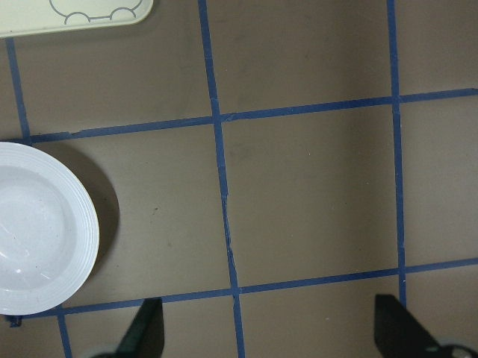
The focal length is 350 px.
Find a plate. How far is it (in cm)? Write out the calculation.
Position in the image: (48, 220)
Endpoints: (49, 155), (49, 308)
Apparent size = 308 − 155 = 153 px
Actual size ≈ 19.8 cm
Depth = focal length × actual size ÷ apparent size = 350 × 19.8 ÷ 153 = 45.3 cm
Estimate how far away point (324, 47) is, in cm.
44.6
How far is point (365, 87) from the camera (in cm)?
45.5
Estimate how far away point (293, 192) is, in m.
0.47
